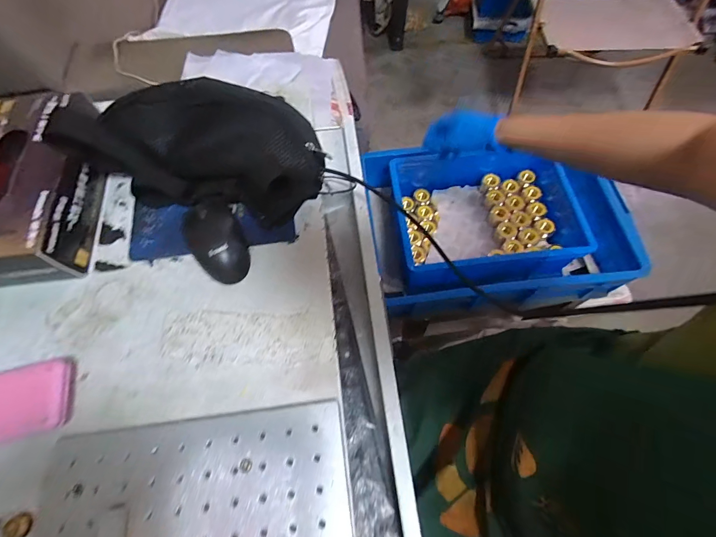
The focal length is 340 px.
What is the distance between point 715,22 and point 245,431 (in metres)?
2.458

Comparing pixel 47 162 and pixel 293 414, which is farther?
pixel 47 162

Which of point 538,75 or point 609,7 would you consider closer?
point 609,7

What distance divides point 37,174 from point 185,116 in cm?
16.9

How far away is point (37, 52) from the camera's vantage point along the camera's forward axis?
0.675m

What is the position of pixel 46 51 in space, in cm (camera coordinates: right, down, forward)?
(-63.0, -43.8, 68.9)

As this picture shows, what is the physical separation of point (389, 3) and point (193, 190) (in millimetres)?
1482

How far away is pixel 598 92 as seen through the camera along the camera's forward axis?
1476 mm

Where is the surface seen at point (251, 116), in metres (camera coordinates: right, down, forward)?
(-0.127, -0.182, 0.409)

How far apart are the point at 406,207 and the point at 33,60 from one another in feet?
2.647

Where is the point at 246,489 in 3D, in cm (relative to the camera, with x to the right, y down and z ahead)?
(-9.9, 19.6, 30.3)

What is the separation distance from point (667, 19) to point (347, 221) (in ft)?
4.773

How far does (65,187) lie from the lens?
37.3 centimetres

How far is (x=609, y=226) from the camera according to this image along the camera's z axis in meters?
0.664

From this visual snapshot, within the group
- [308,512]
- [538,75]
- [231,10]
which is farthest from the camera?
[538,75]

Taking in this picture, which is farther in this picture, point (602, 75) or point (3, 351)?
point (602, 75)

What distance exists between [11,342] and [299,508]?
1.161 ft

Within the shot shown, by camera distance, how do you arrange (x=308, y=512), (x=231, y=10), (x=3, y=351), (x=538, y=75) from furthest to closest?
(x=538, y=75), (x=231, y=10), (x=3, y=351), (x=308, y=512)

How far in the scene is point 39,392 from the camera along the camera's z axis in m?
0.318

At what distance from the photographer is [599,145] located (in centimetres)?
38.8

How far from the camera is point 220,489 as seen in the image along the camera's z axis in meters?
0.303

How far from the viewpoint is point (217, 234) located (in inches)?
15.48

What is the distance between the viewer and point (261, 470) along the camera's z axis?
30.9 centimetres
